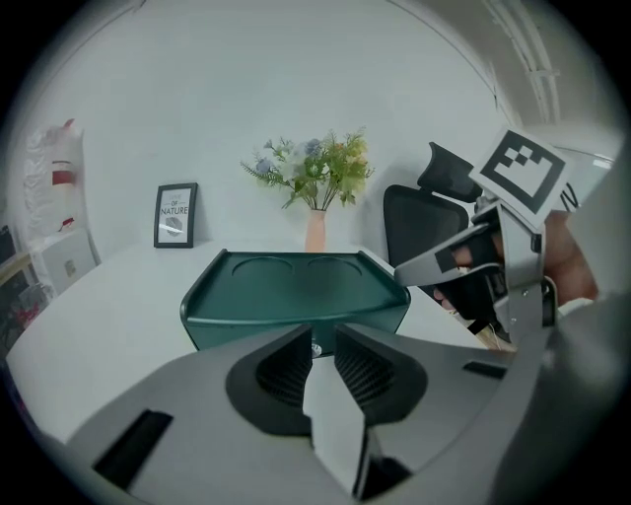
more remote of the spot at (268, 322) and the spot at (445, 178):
The spot at (445, 178).
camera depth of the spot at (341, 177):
28 centimeters.
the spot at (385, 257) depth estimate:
62 centimeters.
